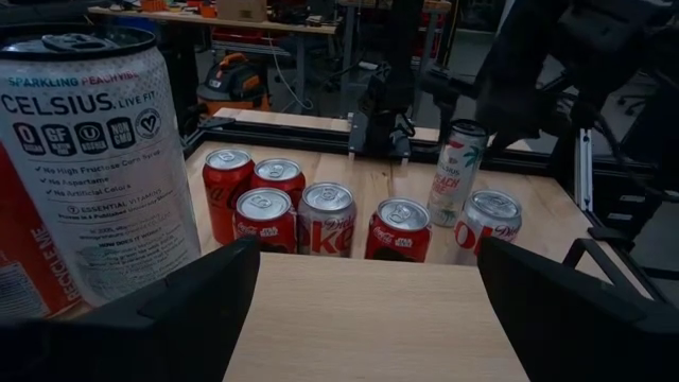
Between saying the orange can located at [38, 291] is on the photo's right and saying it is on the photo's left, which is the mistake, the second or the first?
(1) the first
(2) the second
1
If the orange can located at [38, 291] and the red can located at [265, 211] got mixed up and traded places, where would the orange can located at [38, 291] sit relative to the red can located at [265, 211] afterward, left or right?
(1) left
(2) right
2
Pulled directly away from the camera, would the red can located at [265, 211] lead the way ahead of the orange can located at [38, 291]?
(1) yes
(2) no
1
